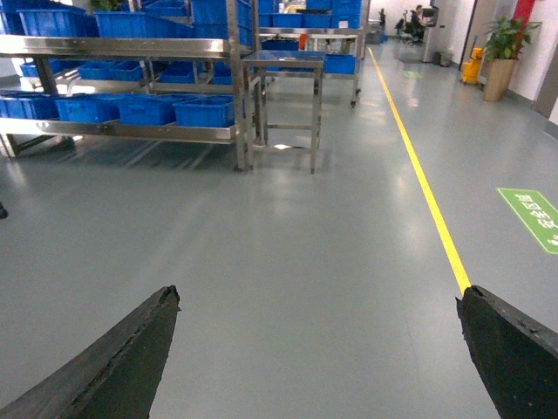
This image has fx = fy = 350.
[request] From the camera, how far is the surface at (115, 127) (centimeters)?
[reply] 244.6 centimeters
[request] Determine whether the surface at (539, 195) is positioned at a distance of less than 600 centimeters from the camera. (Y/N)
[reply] Y
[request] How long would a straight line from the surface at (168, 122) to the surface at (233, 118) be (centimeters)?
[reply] 47.5 centimeters
